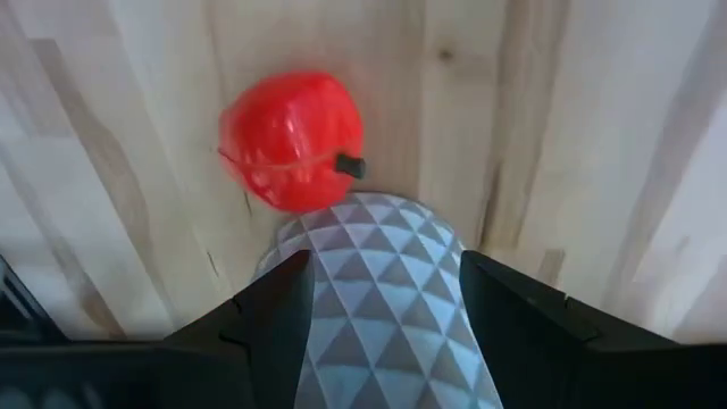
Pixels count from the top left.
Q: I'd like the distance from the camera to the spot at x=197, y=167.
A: 0.197 m
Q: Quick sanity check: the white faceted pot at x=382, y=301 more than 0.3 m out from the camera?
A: no
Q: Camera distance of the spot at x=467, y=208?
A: 0.201 m
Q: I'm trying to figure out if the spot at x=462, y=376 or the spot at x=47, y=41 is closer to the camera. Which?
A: the spot at x=462, y=376
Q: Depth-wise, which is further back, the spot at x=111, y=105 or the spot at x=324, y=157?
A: the spot at x=111, y=105
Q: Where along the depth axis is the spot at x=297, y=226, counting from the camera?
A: 0.181 m
